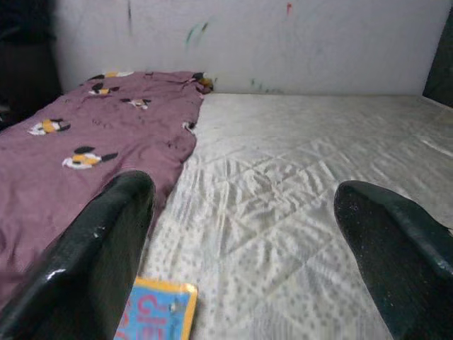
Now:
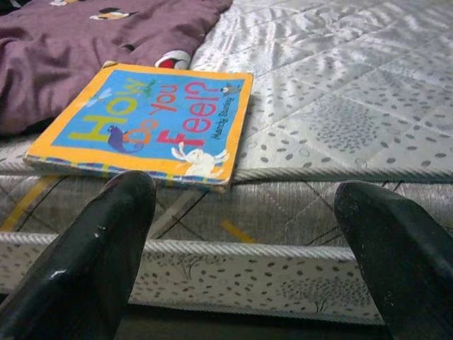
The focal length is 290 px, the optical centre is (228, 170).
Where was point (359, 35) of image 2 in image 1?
[296, 208]
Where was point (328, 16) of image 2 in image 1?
[273, 176]
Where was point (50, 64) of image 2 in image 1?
[16, 280]
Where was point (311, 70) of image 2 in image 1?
[252, 263]
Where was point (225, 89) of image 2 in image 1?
[173, 307]
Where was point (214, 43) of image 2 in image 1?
[174, 209]
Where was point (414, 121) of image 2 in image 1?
out of view
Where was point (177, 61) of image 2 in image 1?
hidden
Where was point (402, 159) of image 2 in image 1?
out of view
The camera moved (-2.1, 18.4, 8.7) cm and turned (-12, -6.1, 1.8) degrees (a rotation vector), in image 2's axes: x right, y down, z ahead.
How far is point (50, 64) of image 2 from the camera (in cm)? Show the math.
Match in image 1: (16, 280)
Lens distortion: small
With the camera's turn undone = (16, 280) rotated by (12, 6.1, -1.8) degrees = (72, 215)
Disparity in y = 215 − 64 = 151 px
Pixels from centre = 215 − 170 = 45 px
Depth = (focal length × move down − pixels from centre × move ahead) ÷ disparity = (290 × 18.4 − 45 × 8.7) ÷ 151 = (5336 − 391.5) ÷ 151 = 4944.5 ÷ 151 = 32.7 cm
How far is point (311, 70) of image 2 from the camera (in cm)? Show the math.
Match in image 1: (252, 263)
Lens distortion: small
With the camera's turn undone = (252, 263) rotated by (12, 6.1, -1.8) degrees = (284, 199)
Disparity in y = 199 − 70 = 129 px
Pixels from centre = 199 − 170 = 29 px
Depth = (focal length × move down − pixels from centre × move ahead) ÷ disparity = (290 × 18.4 − 29 × 8.7) ÷ 129 = (5336 − 252.3) ÷ 129 = 5083.7 ÷ 129 = 39.4 cm
